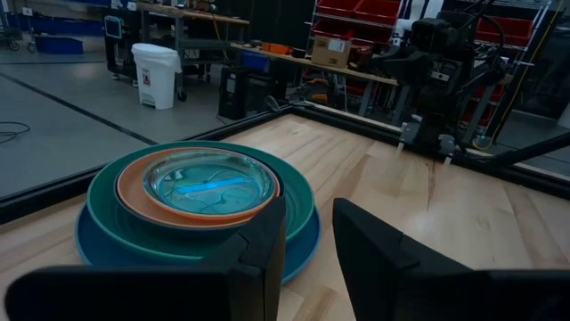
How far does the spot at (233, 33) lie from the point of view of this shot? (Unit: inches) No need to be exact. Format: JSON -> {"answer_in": 151}
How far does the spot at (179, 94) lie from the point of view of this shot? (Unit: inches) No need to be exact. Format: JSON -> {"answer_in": 142}
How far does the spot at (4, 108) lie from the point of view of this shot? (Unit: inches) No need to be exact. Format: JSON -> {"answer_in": 101}
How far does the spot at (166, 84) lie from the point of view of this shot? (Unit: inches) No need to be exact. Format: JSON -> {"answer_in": 127}
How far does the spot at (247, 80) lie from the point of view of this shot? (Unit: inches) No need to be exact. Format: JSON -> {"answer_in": 123}
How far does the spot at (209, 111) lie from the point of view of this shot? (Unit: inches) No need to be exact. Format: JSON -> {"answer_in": 137}
